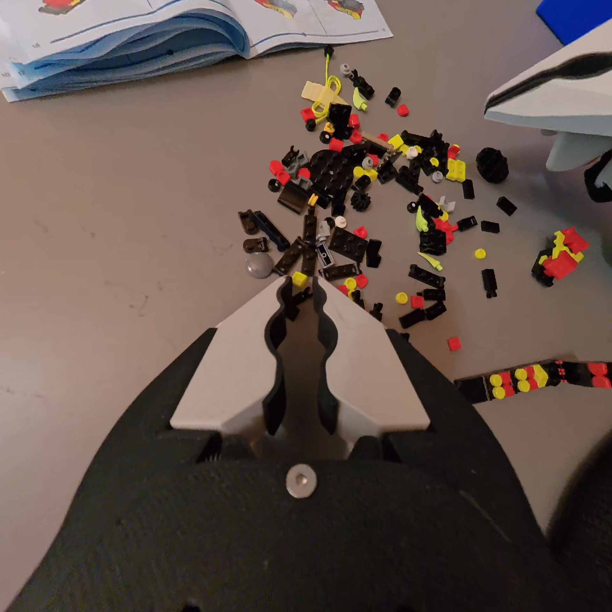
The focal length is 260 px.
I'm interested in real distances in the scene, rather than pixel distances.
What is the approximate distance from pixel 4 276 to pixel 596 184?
1.284 ft

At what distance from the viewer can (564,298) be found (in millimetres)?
221

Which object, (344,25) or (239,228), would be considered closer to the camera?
(239,228)

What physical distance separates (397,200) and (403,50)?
139mm

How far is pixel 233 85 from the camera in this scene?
16.6 cm

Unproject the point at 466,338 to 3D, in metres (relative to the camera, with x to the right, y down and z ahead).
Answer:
(0.117, 0.024, 0.186)

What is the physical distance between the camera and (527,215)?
22.5cm

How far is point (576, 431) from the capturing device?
200mm

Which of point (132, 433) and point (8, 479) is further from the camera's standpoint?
point (8, 479)

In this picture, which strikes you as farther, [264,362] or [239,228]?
[239,228]

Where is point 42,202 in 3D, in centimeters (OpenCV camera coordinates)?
(-13.0, -5.1, 12.7)

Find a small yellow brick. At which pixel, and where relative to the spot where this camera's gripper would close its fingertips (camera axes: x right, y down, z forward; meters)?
[299, 279], offset (-0.004, -0.002, 0.001)

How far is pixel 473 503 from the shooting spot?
0.05 meters

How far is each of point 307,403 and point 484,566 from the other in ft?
0.36

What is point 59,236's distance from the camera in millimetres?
126

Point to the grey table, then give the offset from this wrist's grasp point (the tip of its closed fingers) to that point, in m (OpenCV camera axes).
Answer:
(116, 215), offset (-0.100, -0.033, -0.017)

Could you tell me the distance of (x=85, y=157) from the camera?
0.444 feet

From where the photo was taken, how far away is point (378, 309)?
0.16 metres

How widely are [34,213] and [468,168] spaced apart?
0.954ft
